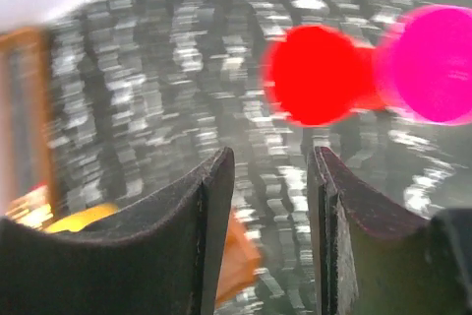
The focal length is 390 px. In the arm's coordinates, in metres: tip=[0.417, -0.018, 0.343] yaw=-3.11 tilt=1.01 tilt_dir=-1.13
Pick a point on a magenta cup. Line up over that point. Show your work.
Magenta cup: at (442, 70)
Going straight down, the gripper lands at: (433, 127)
Offset right in the image ≈ 0.036 m
Offset up in the image ≈ 0.046 m
Image right, in the arm's axes = (cos(yaw), sin(yaw)) = (cos(-3.11), sin(-3.11)) = (-1.000, -0.032)
Image up, in the arm's axes = (-sin(yaw), cos(yaw)) = (0.032, -1.000)
Move = offset right × image right + offset up × image up = 0.036 × (-1.000, -0.032) + 0.046 × (0.032, -1.000) = (-0.035, -0.047) m
Goal = tip + move = (0.417, -0.018) + (-0.035, -0.047) = (0.382, -0.065) m
Length of the move = √((-0.035)² + (-0.047)²) = 0.059 m
Lined up before the move (within 0.02 m)? 0.059 ≥ 0.02, so no
